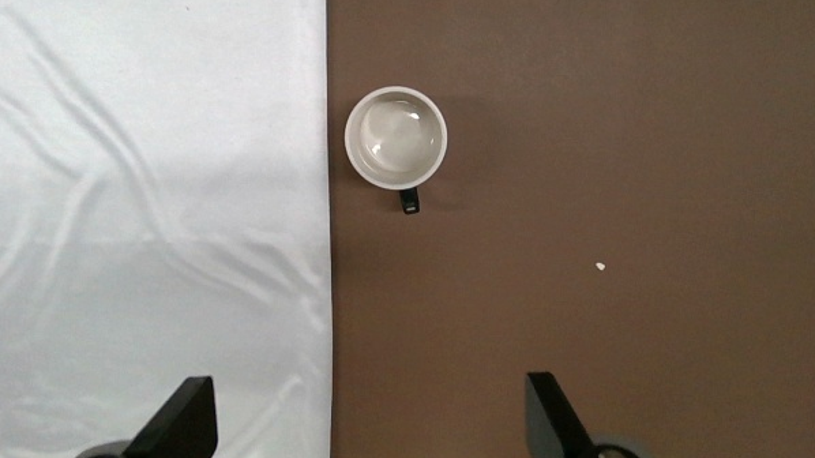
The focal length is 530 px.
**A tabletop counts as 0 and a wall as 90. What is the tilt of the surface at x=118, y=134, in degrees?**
~1°

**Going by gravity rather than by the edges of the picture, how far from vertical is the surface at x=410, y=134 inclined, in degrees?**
~88°

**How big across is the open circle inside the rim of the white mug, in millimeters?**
~88 mm

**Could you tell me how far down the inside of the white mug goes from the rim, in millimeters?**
~71 mm

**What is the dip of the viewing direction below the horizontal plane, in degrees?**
~76°

